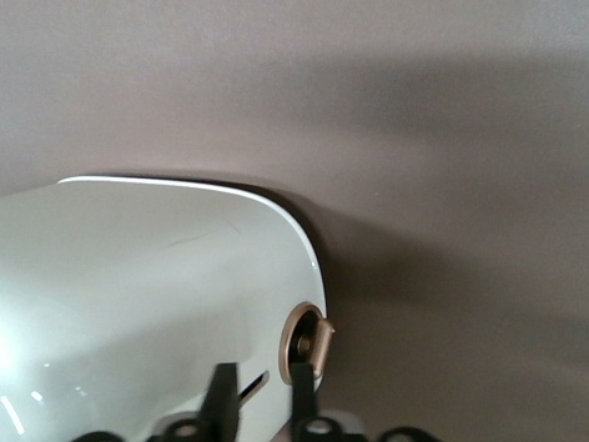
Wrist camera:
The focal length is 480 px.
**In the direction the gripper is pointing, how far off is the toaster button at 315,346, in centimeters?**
7.3 cm ahead.

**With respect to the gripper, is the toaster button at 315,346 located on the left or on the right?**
Right, judging by the image.

